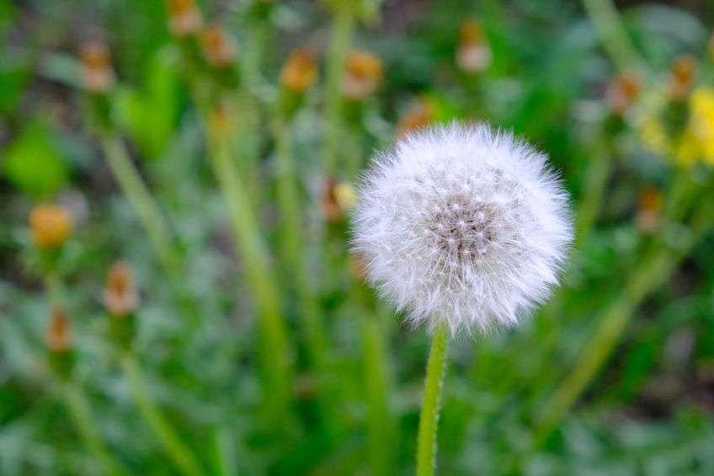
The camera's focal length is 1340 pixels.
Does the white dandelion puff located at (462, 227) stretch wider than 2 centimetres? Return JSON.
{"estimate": true}
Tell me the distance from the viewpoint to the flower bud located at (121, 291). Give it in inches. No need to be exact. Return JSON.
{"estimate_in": 15}
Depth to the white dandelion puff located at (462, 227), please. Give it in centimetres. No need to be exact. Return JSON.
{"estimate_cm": 29}
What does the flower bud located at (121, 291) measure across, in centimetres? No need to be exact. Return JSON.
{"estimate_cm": 1}
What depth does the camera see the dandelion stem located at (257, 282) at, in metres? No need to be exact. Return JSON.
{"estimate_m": 0.43}
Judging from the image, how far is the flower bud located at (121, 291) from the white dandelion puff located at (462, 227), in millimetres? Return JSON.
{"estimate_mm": 125}
